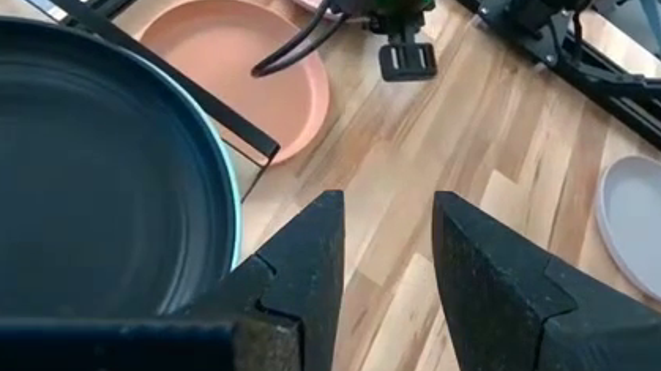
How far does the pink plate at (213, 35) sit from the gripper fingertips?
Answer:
44.6 cm
